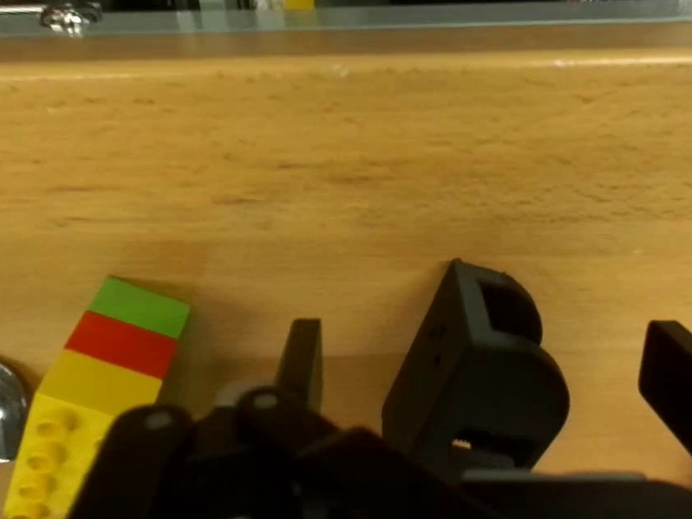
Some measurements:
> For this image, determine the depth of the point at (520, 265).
211 millimeters
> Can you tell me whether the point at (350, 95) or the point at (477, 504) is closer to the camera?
the point at (477, 504)
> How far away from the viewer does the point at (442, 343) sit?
196 millimeters
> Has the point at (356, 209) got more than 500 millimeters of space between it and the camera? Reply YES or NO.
NO
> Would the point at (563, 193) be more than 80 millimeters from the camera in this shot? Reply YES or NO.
YES
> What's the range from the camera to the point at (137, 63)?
179 millimeters
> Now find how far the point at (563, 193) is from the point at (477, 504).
139 millimeters
